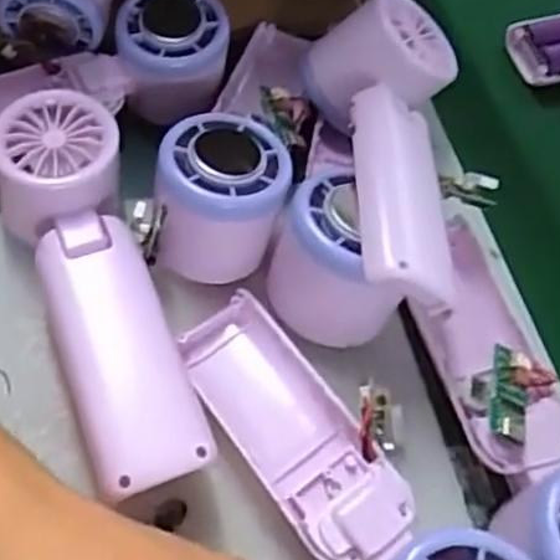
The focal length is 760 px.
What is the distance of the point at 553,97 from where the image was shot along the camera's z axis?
0.46 meters

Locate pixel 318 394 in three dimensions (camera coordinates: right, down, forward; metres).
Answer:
(0.013, 0.043, 0.320)

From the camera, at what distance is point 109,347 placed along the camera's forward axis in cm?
29.1

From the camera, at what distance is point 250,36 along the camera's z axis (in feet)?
1.36

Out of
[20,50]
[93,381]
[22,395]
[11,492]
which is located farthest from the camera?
[20,50]

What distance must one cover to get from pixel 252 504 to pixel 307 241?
0.10 m

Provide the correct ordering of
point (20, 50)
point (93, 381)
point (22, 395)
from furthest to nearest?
point (20, 50), point (22, 395), point (93, 381)

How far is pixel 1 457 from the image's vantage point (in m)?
0.25

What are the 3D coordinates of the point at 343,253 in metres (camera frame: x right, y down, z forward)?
(0.023, -0.011, 0.298)

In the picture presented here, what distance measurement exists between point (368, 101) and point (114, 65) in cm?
12.4

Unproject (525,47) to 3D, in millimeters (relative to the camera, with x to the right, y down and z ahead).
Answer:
(142, -136, 450)

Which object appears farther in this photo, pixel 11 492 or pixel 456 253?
pixel 456 253

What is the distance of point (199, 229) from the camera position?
309mm

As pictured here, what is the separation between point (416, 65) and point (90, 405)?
0.688 feet

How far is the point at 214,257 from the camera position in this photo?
322 millimetres

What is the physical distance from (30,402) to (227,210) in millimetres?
114

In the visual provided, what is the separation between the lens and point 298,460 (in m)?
0.31

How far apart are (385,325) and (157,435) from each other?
0.12 meters

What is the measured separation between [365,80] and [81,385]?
0.19m

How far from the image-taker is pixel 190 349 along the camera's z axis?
328mm

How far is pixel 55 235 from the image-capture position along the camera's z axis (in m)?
0.30

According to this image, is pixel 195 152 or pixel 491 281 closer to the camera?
pixel 195 152
